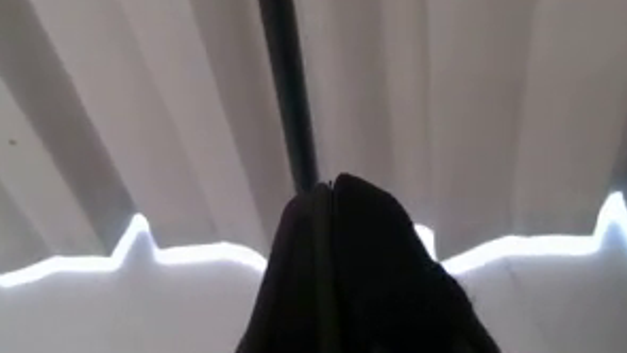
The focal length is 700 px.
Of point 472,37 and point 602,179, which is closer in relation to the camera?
point 472,37

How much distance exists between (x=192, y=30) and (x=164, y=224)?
1.498 ft

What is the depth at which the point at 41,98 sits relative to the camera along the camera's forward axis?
1.065 m

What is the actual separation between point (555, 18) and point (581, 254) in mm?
555

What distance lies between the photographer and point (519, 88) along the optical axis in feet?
3.451

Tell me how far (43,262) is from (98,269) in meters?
0.122

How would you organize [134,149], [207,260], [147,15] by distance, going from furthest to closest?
[207,260]
[134,149]
[147,15]

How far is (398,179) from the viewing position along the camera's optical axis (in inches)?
48.90

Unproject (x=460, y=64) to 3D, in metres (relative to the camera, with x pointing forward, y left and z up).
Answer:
(1.021, -0.210, 0.157)

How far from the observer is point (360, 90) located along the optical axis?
3.563 ft

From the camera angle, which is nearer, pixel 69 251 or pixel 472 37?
pixel 472 37

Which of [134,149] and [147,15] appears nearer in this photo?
[147,15]

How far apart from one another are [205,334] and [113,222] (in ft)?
0.918

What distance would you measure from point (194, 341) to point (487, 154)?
63.7cm

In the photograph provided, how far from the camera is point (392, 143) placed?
3.888ft

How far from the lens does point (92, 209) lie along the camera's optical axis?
4.189 ft

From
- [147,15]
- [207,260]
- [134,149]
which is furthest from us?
[207,260]

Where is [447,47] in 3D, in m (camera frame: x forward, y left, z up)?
(1.001, -0.188, 0.178)

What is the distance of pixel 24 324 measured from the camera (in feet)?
4.441

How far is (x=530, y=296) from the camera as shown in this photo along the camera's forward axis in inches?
51.20

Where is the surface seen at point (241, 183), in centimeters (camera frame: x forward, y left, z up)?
(119.1, 12.3, -1.6)

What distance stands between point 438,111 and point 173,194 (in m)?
0.485

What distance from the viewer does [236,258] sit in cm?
137.2
